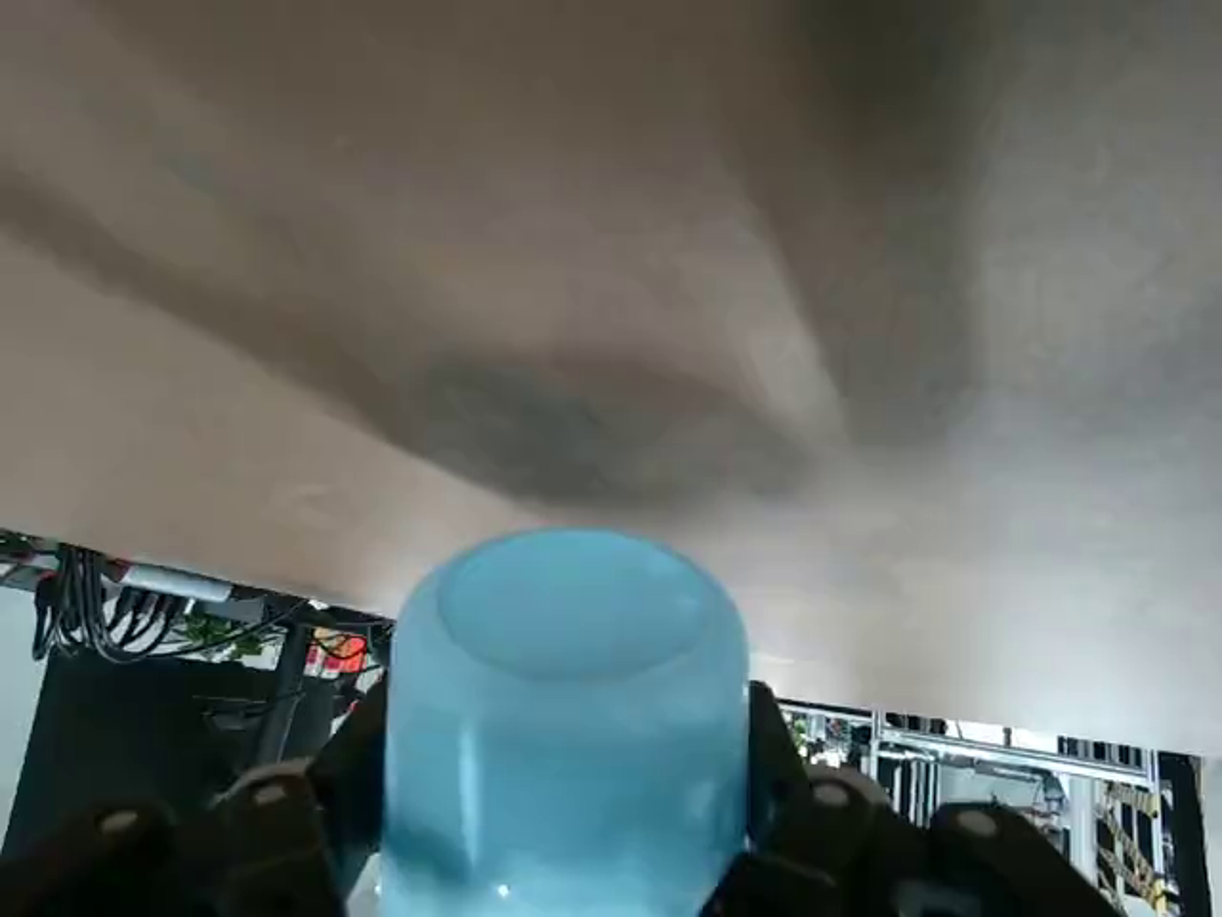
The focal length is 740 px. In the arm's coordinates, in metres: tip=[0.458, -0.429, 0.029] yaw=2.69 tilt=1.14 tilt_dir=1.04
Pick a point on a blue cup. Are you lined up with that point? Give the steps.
Blue cup: at (566, 721)
Going straight down, the gripper lands at: (614, 483)
Gap right in the image ≈ 0.003 m
Gap up in the image ≈ 0.058 m (as if seen from straight overhead; perspective puts the point's pixel below the landing spot)
Image right, in the arm's axes = (cos(yaw), sin(yaw)) = (cos(2.69), sin(2.69)) = (-0.900, 0.436)
Image up, in the arm's axes = (-sin(yaw), cos(yaw)) = (-0.436, -0.900)
Move = gap right · image right + gap up · image up = 0.003 · (-0.900, 0.436) + 0.058 · (-0.436, -0.900) = (-0.028, -0.051) m
Target = tip + move = (0.458, -0.429) + (-0.028, -0.051) = (0.430, -0.480) m
Length of the move = √((-0.028)² + (-0.051)²) = 0.058 m
Lined up (within 0.02 m)? 0.058 ≥ 0.02, so no
